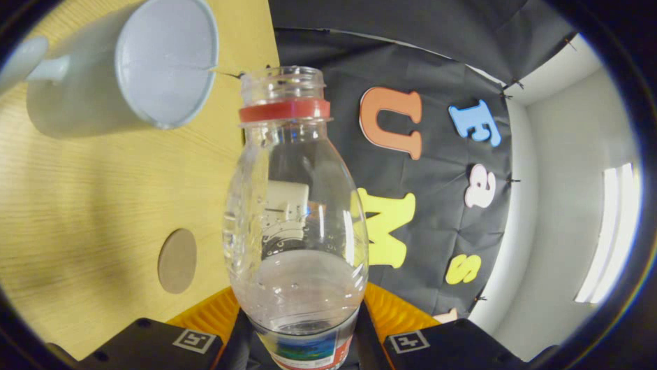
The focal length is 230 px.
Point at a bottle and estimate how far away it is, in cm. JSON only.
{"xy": [297, 239], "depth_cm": 8.0}
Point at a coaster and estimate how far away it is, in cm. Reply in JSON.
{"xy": [178, 260], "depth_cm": 33.5}
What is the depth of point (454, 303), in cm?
95.1
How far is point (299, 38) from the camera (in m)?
0.772
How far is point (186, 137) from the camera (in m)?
0.337
